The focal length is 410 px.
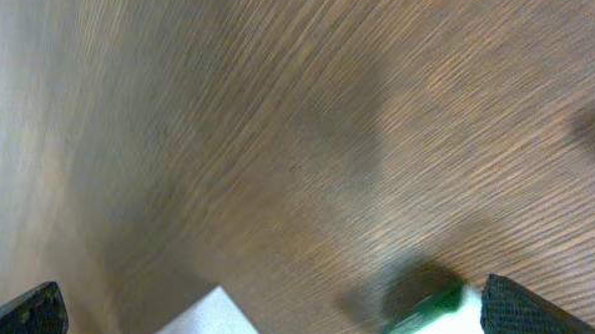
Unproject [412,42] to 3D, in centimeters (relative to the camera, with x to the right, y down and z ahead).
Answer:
(3.9, -4.3, 14.2)

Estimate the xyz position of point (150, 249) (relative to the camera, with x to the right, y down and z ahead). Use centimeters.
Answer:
(-10.5, 5.9, 28.1)

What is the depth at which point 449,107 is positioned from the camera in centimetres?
14.5

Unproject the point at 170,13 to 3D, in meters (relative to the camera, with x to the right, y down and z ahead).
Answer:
(-0.062, -0.075, 0.189)

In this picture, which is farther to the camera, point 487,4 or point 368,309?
point 368,309

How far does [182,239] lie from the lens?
256 millimetres

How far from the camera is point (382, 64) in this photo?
0.492 feet

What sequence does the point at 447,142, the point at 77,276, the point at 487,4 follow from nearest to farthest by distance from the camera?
the point at 487,4
the point at 447,142
the point at 77,276

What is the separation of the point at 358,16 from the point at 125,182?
7.58 inches

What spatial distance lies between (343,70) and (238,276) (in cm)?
14.2

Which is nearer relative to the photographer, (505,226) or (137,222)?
(505,226)

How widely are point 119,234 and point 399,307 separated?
0.210 meters

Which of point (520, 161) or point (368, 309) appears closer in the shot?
point (520, 161)

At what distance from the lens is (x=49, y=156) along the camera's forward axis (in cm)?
30.7

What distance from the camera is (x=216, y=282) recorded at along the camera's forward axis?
0.835 feet

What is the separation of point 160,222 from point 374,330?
0.147m

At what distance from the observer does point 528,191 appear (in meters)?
0.143

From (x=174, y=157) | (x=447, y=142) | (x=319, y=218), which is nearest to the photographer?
(x=447, y=142)

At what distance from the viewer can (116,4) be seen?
0.205 m

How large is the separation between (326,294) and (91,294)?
26.5 cm

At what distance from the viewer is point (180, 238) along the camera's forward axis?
256mm

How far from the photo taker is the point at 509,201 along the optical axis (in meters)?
0.148

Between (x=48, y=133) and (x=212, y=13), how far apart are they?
0.653 ft
